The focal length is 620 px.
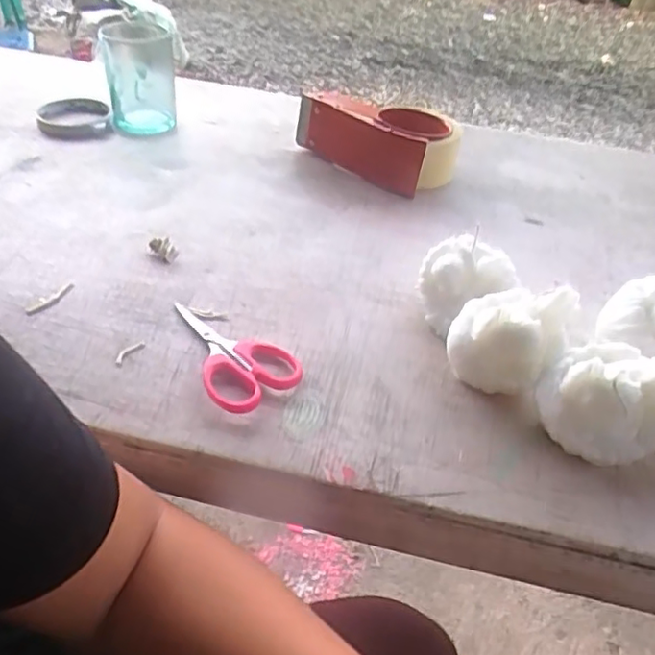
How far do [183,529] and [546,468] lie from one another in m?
0.213

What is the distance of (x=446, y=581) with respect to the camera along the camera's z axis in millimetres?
1071

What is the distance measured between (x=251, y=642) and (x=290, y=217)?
0.364m

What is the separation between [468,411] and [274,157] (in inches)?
15.10

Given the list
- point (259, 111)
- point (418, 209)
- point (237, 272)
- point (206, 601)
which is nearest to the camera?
point (206, 601)

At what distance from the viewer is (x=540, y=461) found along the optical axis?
37.4 cm

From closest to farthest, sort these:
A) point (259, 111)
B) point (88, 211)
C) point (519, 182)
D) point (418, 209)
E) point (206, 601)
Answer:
point (206, 601) → point (88, 211) → point (418, 209) → point (519, 182) → point (259, 111)

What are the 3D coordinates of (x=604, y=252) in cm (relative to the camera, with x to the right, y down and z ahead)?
(25.6, -7.0, 57.5)

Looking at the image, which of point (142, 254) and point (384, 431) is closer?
point (384, 431)

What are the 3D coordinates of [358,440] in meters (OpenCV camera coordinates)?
(0.019, 0.069, 0.378)

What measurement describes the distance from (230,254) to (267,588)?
27.5 cm

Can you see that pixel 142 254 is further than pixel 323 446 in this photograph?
Yes

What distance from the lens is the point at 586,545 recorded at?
33.9cm

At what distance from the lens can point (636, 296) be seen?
42.6 cm

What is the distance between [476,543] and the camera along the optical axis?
352mm

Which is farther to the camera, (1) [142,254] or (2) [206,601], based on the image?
(1) [142,254]

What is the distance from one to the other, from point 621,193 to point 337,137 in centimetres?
31.5

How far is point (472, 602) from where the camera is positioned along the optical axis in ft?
3.427

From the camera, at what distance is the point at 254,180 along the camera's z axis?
0.609m

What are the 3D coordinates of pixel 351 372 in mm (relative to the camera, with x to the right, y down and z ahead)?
(17, 30, 421)

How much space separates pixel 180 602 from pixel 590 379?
24.5 cm

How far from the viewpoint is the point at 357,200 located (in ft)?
1.962

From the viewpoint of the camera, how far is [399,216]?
58.7 cm
